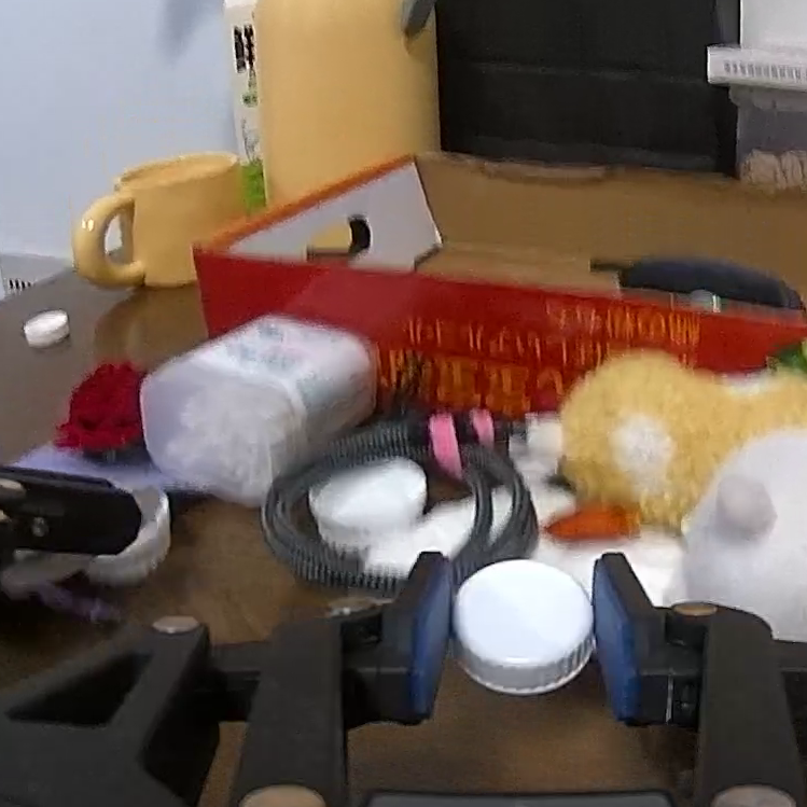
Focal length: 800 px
<question>Leave the rightmost of the two items and take the other. Which one gets taken, the white lid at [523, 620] or the small white bottle cap at [356, 508]?
(A) the small white bottle cap
(B) the white lid</question>
<answer>(A)</answer>
<question>Nudge the plush toy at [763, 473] a little rightward in the picture: are the small white bottle cap at [356, 508] and the plush toy then further apart or closer together?
(A) further apart
(B) closer together</question>
<answer>(A)</answer>
<question>Which way would you flick the white lid, right or left from the camera's view, to widen its gap to the plush toy?
(A) left
(B) right</question>
<answer>(A)</answer>
